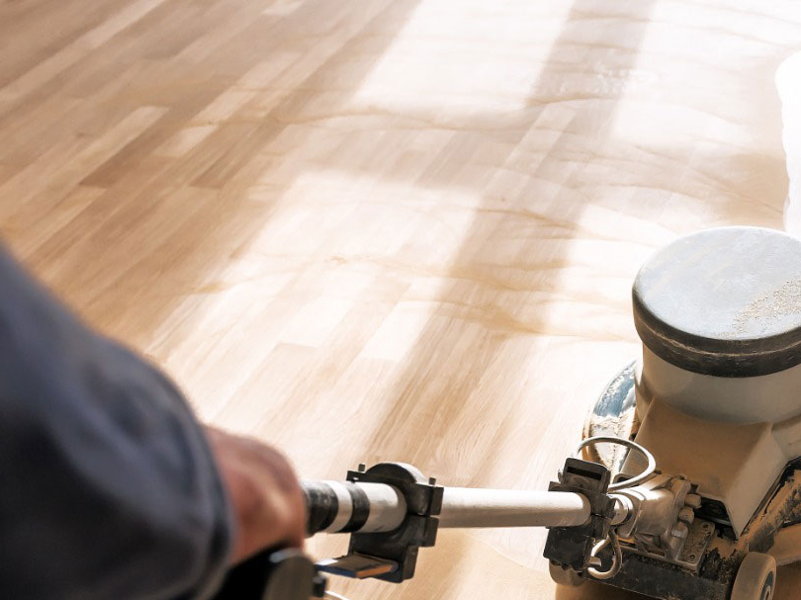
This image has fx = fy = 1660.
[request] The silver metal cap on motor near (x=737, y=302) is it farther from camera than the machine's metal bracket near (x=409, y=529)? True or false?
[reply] True
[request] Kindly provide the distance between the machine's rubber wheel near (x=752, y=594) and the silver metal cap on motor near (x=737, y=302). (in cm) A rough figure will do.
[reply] About 35 centimetres
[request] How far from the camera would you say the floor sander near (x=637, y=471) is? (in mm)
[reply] About 2032 millimetres
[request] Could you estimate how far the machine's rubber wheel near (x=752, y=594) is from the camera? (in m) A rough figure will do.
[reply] About 2.01 metres
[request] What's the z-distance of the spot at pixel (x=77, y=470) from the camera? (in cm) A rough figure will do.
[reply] About 99 centimetres
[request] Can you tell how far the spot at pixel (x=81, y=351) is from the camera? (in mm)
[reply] About 1000 millimetres
